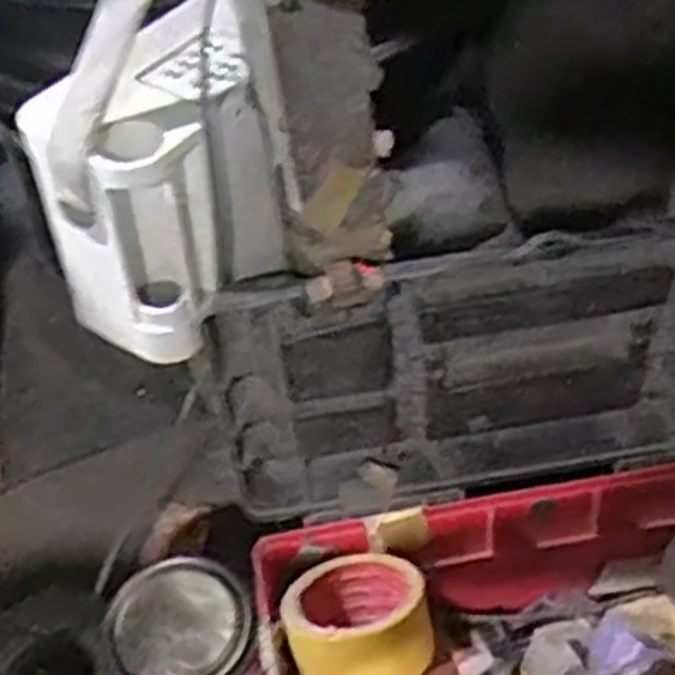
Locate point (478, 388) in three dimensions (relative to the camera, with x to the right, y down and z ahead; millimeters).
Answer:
(96, 34, 668)

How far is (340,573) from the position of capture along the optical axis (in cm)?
69.6

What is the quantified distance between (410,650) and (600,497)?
0.575ft

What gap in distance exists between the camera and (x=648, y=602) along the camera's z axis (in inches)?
29.74

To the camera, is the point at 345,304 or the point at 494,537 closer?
the point at 345,304

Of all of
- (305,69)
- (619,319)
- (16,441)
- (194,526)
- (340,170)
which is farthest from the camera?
(16,441)

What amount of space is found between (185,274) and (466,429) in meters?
0.231

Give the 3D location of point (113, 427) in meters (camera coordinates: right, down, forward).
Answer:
(-0.218, 0.087, 0.965)

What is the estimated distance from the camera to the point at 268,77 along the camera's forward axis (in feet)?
1.680

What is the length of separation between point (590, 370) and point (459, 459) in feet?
0.376

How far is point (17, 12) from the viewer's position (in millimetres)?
787

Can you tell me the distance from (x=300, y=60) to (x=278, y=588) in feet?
1.203

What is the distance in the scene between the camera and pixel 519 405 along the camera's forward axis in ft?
2.232

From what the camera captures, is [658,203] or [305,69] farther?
[658,203]

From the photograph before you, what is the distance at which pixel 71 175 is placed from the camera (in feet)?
1.706

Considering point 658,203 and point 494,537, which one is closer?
point 494,537

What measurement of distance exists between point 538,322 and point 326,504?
0.200 metres

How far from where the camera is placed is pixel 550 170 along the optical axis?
3.986ft

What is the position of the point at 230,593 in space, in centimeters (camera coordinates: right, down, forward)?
(-7.3, 17.5, 68.2)

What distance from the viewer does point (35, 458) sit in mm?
960

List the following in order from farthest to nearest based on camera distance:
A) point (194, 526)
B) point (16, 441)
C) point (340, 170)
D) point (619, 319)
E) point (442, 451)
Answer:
point (16, 441), point (194, 526), point (442, 451), point (619, 319), point (340, 170)

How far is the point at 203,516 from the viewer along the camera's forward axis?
85.4 centimetres

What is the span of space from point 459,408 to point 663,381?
13.9cm
